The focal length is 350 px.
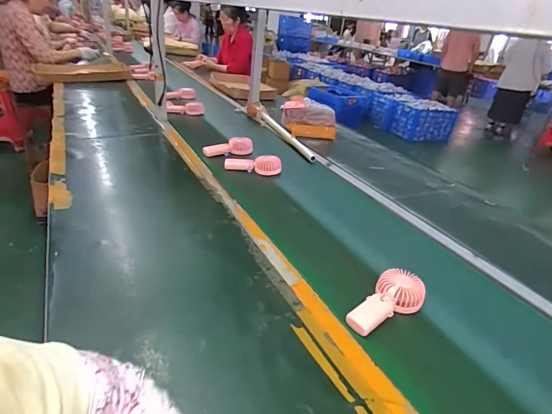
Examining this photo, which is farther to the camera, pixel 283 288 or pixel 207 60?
pixel 207 60

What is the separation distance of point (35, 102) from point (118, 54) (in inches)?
30.94

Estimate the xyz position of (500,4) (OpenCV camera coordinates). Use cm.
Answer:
(20.2, -18.3, 31.8)

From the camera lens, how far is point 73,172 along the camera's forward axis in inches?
39.05

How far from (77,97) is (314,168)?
116.5 cm

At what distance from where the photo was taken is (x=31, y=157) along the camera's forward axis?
2.117 meters

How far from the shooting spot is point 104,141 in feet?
3.928

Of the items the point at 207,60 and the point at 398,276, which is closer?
the point at 398,276

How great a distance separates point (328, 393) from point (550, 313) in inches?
20.62

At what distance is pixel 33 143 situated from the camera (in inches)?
85.31

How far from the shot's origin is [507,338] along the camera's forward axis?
0.655 m

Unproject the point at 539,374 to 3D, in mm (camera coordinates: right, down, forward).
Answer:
(438, 279, 587)

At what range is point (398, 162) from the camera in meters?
1.417

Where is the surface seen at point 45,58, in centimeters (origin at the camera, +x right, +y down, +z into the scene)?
(-119.7, -77.5, 183.1)

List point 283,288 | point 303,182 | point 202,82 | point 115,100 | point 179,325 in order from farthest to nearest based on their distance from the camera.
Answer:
point 202,82
point 115,100
point 303,182
point 283,288
point 179,325

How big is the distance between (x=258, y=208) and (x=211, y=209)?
16.5cm

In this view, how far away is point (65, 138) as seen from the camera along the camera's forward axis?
1187 mm

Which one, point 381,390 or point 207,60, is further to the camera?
point 207,60

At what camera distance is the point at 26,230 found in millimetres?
1748

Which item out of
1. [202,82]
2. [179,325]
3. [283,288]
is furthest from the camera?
[202,82]

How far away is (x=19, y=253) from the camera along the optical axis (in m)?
1.666

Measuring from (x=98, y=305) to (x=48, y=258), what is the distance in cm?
16.7

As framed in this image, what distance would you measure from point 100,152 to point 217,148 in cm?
37.1
